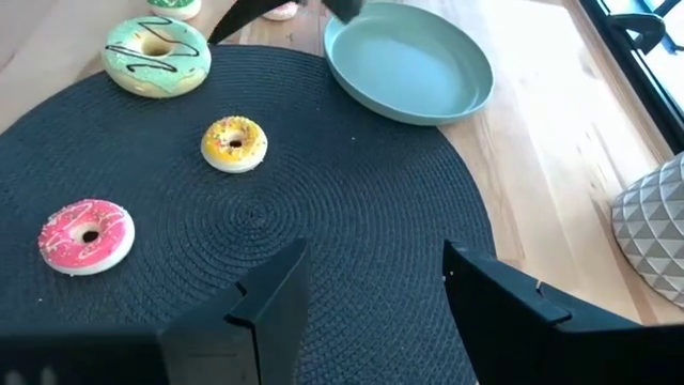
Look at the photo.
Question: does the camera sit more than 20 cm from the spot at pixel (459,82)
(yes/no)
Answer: yes

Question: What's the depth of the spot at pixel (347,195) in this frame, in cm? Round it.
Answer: about 27 cm

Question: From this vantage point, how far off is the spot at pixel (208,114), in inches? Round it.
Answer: about 11 in

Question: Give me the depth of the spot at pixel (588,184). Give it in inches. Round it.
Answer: about 13 in

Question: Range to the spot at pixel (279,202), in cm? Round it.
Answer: about 26 cm

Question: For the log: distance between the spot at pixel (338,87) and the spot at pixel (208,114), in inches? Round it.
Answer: about 5 in

